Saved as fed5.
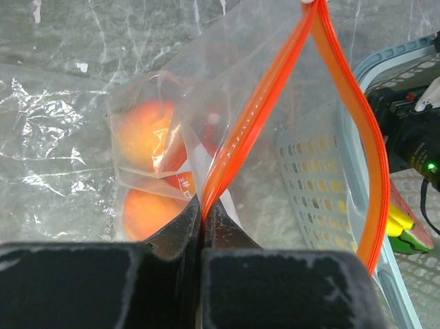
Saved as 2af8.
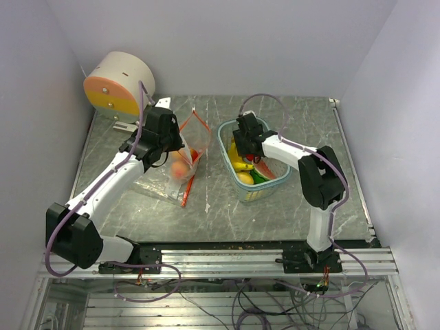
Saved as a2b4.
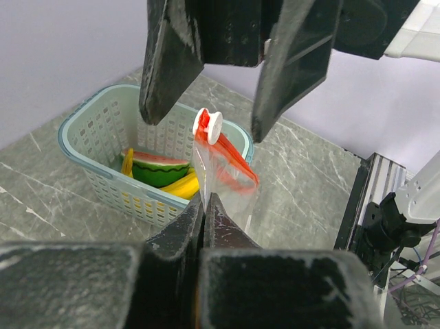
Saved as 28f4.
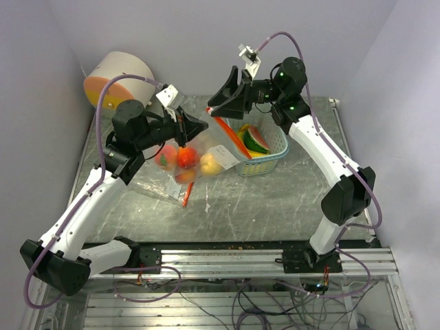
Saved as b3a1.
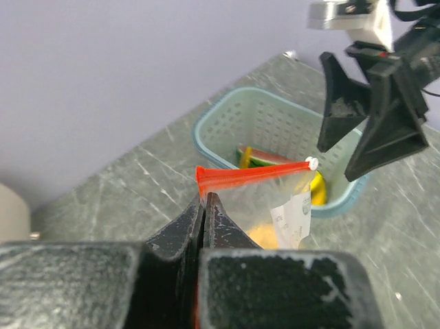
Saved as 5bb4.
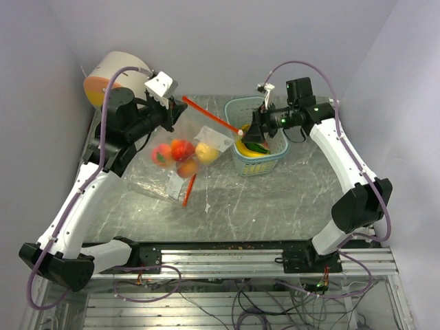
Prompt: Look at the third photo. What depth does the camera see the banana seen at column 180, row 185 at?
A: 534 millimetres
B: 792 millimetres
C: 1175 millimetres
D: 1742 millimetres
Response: A

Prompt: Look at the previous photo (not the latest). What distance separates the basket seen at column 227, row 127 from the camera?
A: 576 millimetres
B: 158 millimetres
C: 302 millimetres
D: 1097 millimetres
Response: A

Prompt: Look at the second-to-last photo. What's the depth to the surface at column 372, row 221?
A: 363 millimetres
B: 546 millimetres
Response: B

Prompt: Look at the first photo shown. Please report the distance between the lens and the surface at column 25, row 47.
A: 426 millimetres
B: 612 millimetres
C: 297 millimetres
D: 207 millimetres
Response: C

